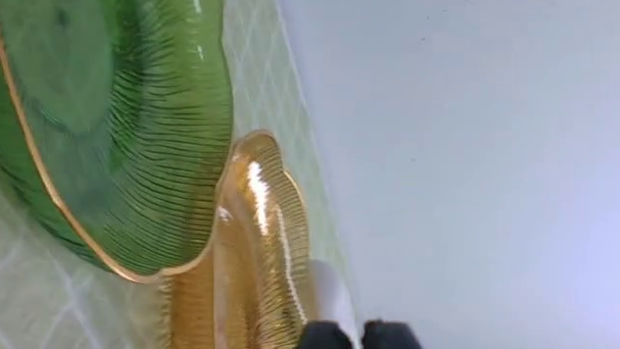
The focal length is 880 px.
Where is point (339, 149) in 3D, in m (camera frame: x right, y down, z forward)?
(0.032, -0.027, 0.958)

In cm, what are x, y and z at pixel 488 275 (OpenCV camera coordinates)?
(21.4, 12.2, 105.3)

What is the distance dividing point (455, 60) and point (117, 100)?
1.598 ft

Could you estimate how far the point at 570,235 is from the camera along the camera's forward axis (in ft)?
3.256

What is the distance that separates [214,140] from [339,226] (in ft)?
1.743

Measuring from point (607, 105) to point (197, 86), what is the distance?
523mm

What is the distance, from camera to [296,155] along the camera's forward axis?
32.76 inches

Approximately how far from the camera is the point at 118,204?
16.92 inches

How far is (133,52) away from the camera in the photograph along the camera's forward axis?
18.49 inches

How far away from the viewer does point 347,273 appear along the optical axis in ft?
3.383

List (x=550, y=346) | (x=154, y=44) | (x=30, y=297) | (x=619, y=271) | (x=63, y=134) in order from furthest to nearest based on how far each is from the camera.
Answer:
(x=550, y=346) → (x=619, y=271) → (x=154, y=44) → (x=63, y=134) → (x=30, y=297)

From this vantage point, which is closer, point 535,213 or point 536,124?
point 536,124

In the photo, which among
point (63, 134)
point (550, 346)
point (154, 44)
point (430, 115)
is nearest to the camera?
point (63, 134)

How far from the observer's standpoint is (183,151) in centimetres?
47.9

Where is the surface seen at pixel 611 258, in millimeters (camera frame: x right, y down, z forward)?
(346, 96, 1005)

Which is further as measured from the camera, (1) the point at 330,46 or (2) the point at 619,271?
(2) the point at 619,271

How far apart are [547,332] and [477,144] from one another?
0.312m

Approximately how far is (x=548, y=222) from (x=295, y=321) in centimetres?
42.2

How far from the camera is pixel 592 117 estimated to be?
2.908ft

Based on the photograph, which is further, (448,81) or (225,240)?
(448,81)

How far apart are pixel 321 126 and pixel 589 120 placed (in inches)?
10.87

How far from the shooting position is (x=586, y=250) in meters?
1.004

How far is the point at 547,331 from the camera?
110.3cm
